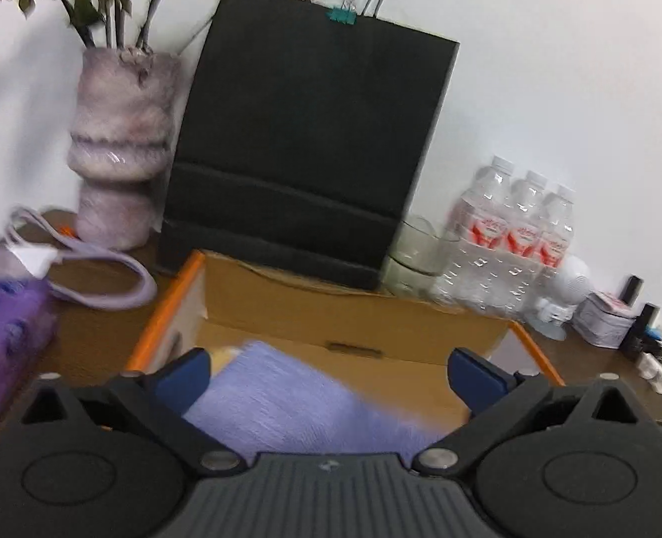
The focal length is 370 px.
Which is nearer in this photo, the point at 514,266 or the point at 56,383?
the point at 56,383

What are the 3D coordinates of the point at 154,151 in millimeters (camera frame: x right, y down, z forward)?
(-201, -132, 376)

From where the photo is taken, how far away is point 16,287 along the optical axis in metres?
0.203

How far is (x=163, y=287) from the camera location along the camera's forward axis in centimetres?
37.7

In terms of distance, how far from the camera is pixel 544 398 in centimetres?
7.9

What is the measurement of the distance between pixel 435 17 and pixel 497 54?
0.331 ft

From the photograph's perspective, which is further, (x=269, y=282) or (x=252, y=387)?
(x=269, y=282)

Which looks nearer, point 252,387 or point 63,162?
point 252,387

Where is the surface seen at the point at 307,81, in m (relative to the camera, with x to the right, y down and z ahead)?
(-0.024, -0.187, 0.339)

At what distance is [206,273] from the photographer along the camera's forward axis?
327 mm

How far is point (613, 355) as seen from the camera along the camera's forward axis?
54.2cm

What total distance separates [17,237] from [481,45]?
2.116 feet

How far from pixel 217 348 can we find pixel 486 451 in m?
0.293

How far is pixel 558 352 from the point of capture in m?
0.498

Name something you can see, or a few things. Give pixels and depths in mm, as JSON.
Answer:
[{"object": "black paper bag", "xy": [303, 154], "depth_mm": 367}, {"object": "purple cloth", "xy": [303, 414], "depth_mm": 203}]

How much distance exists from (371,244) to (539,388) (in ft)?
1.077

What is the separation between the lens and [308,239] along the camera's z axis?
0.403 meters

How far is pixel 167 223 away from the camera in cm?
37.8
